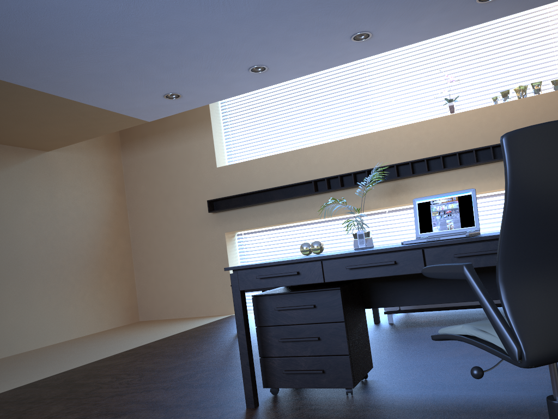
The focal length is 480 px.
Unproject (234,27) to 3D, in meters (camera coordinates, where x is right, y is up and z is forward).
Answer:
(-0.40, 1.78, 4.40)

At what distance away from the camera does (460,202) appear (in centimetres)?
295

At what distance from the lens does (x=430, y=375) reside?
3237 millimetres

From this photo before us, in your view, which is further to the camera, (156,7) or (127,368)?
(127,368)

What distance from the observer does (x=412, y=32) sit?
16.5ft

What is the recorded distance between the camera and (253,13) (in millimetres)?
4207

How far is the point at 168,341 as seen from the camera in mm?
6188

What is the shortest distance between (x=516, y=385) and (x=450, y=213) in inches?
41.9

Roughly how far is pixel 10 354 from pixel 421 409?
6.16 metres

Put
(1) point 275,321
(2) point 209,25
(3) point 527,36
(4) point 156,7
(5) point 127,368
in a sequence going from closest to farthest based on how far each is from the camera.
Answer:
(1) point 275,321
(4) point 156,7
(2) point 209,25
(5) point 127,368
(3) point 527,36

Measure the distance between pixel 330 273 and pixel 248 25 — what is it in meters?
2.71

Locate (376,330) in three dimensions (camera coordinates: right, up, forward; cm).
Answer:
(102, -114, 508)

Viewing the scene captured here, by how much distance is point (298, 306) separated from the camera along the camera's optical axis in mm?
3072

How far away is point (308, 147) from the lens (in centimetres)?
765

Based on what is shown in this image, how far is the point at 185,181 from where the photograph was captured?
28.4 ft

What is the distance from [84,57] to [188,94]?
158 cm

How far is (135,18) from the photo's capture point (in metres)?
4.02

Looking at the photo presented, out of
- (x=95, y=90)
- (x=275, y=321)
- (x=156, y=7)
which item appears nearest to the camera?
(x=275, y=321)

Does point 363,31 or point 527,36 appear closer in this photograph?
point 363,31

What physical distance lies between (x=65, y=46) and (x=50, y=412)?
3091 millimetres

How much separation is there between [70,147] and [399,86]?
551 cm

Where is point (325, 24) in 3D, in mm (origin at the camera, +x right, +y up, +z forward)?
(442, 1875, 4580)

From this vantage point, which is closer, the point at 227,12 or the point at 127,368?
the point at 227,12
